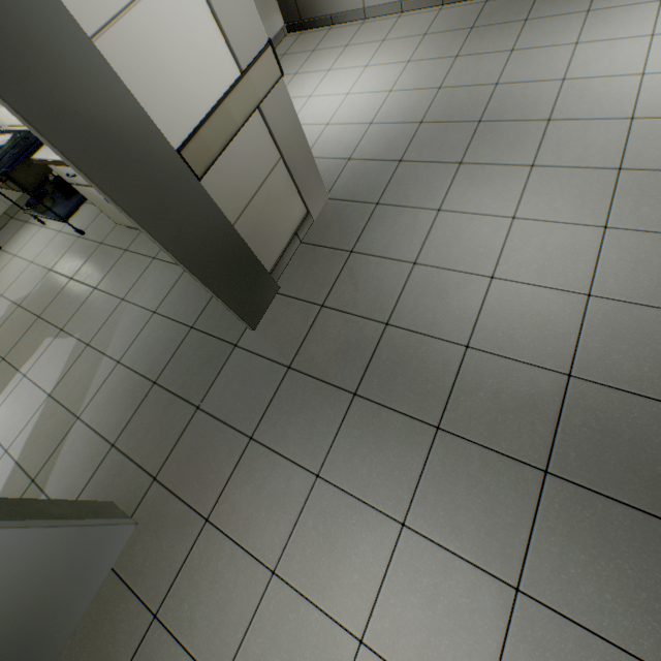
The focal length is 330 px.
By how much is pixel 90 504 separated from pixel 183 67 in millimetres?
2454

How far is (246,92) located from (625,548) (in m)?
2.84

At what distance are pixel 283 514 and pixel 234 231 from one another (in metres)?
1.67

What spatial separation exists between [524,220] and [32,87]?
2527 mm

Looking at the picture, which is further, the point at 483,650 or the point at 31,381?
the point at 31,381

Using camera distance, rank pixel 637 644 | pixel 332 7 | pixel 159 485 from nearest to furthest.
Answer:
pixel 637 644 → pixel 159 485 → pixel 332 7

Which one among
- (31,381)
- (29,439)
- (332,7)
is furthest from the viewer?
(332,7)

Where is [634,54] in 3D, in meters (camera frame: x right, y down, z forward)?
(2.36, -2.14, 2.56)

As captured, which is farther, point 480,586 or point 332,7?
point 332,7

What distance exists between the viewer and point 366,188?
110 inches

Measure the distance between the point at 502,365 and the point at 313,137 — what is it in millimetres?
2922

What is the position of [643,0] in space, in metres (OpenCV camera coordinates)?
(2.67, -2.81, 2.81)

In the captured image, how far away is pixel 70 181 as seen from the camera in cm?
311

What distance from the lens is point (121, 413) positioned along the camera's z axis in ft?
8.16

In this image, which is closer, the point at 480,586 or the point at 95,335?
the point at 480,586

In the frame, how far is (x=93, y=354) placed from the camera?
290 centimetres

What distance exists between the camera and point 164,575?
1.84 m

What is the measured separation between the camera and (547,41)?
295 centimetres

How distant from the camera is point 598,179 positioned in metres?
2.15

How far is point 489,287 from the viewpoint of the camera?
6.68ft

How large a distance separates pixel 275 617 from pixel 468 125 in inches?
142

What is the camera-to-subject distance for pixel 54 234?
13.8ft

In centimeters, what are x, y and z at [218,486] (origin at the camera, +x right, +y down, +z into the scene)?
(-67, 94, 198)
